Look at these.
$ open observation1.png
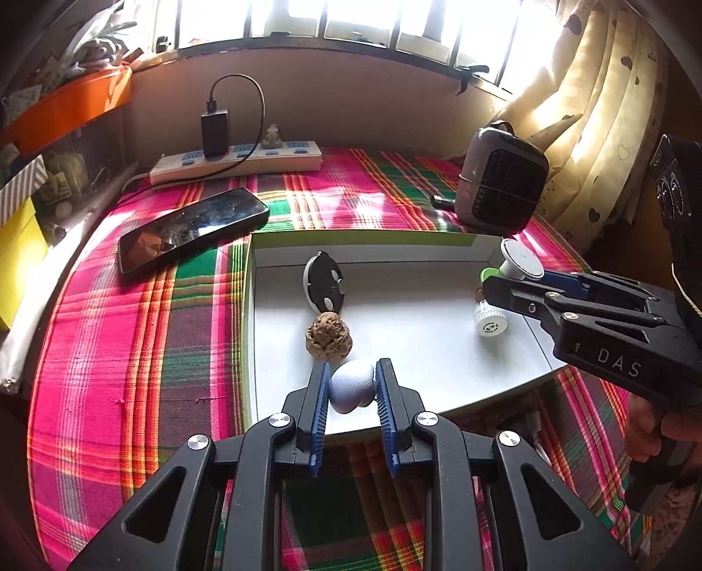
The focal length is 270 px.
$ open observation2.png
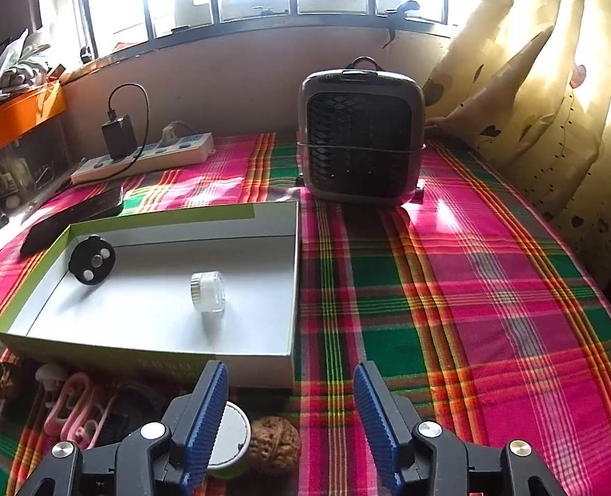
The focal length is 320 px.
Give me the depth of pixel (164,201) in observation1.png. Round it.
Approximately 27 cm.

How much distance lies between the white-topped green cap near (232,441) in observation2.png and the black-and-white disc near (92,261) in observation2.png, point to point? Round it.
I get 21 cm.

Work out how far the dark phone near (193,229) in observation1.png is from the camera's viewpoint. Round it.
22 cm or so.

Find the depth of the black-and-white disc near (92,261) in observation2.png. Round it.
It's 24 cm away.

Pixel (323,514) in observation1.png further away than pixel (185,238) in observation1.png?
No

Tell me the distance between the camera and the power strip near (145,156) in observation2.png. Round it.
I'd say 44 cm.

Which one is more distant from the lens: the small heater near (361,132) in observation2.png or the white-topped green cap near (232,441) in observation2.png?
The small heater.

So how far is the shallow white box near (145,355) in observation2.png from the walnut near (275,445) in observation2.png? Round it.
About 8 cm, straight-line.

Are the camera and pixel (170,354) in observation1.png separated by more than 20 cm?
No

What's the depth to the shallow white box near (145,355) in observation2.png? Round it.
Roughly 15 cm from the viewpoint.

